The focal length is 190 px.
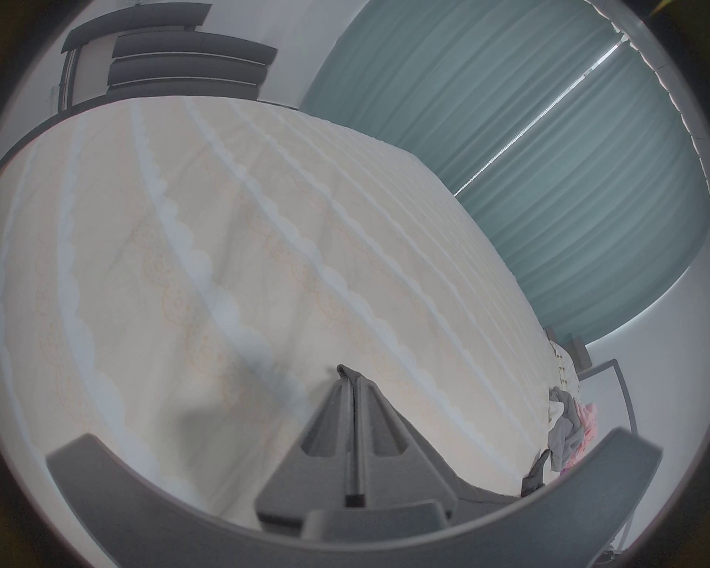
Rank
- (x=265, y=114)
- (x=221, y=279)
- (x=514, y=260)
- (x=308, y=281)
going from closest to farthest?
(x=221, y=279) < (x=308, y=281) < (x=265, y=114) < (x=514, y=260)

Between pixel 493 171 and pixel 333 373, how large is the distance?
4.827ft

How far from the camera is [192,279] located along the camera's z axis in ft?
0.285

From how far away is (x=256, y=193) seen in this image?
14.5 cm

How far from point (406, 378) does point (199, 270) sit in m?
0.157

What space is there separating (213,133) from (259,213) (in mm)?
146

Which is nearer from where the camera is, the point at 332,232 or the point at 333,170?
the point at 332,232

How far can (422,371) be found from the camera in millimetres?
148

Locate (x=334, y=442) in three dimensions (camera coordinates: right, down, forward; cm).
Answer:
(-0.6, 5.1, 5.2)

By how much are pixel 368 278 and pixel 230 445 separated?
5.82 inches

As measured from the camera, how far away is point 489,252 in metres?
0.684

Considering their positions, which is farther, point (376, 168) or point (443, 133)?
point (443, 133)

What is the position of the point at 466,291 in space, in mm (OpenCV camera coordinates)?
(184, 12, 288)

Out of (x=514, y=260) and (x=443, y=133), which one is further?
(x=514, y=260)

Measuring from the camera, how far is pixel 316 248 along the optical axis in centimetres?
15.1

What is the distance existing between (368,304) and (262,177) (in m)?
0.155

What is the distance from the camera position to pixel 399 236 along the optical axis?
0.796 feet

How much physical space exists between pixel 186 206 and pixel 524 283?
1.720m

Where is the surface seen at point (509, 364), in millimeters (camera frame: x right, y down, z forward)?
(284, 145, 274)

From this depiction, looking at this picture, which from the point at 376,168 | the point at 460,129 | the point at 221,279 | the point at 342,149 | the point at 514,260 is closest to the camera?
the point at 221,279

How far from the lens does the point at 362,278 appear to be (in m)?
0.164

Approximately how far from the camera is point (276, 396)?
0.276 ft

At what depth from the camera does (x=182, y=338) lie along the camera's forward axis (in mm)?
71
